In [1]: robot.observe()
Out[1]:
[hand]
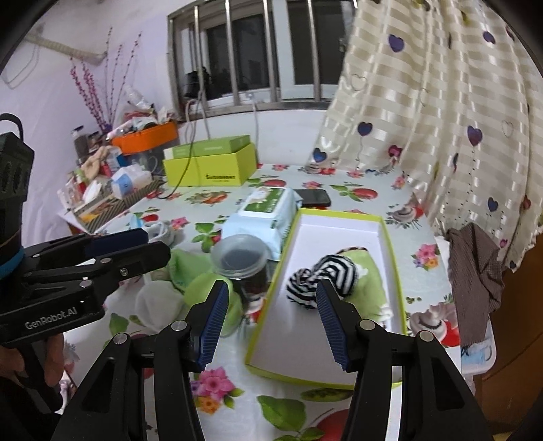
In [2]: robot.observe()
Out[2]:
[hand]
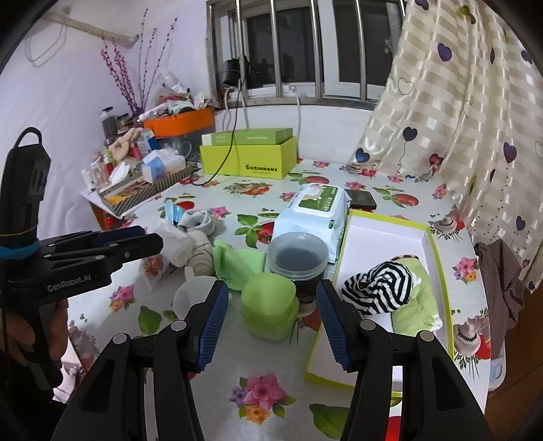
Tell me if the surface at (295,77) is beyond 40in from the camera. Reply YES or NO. NO
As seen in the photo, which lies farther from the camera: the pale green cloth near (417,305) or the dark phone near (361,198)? dark phone
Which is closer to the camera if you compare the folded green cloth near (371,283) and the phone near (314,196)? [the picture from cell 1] folded green cloth
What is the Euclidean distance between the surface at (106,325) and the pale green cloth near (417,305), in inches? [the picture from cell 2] 15.8
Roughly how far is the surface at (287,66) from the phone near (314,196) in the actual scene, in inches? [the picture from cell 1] 19.1
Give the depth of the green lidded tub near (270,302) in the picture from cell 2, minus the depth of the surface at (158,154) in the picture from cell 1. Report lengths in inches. -20.8
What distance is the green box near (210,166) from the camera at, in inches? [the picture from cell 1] 21.8
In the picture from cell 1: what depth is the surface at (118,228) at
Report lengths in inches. 17.3
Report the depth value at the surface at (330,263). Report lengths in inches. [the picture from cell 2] 11.1
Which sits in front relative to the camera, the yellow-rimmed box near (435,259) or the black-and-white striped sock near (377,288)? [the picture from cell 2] black-and-white striped sock
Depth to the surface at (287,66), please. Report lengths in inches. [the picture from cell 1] 21.5
